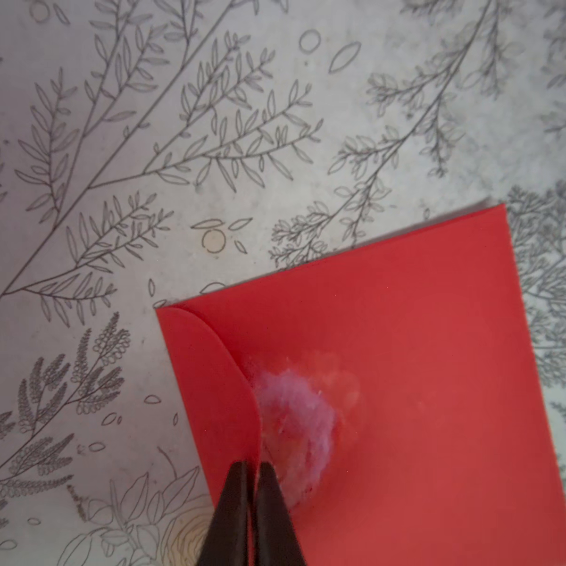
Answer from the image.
Q: With depth held fixed, what translation aligns the gripper with the red envelope located at (376, 340)?
A: right by 37 mm / up by 30 mm
Q: Is the red envelope located at (376, 340) beyond where the jaws end up after a 40 mm advance along their pointing direction? Reply YES or NO.
A: NO
